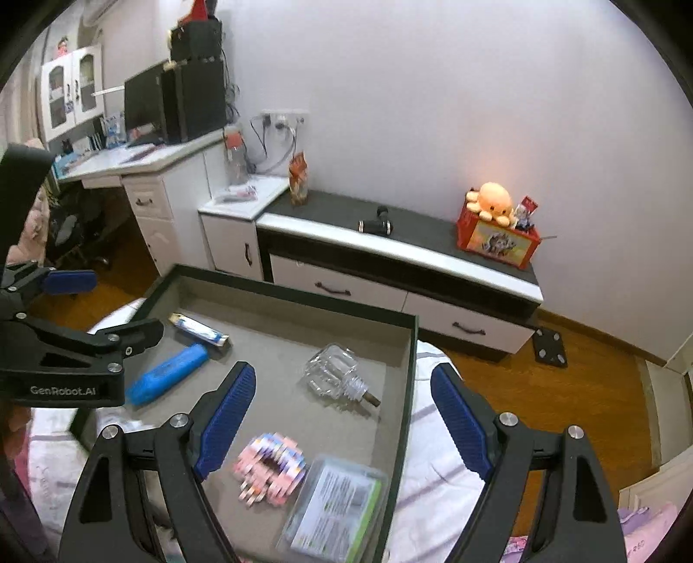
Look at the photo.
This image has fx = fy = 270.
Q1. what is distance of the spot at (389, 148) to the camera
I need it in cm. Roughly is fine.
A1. 97 cm

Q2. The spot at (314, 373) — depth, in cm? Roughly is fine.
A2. 25 cm

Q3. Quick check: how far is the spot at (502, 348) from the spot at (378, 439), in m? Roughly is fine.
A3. 1.05 m

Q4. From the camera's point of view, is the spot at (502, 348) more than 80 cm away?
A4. yes

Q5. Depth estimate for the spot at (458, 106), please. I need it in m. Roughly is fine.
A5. 0.75 m

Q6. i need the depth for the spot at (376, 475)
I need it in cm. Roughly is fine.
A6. 16 cm

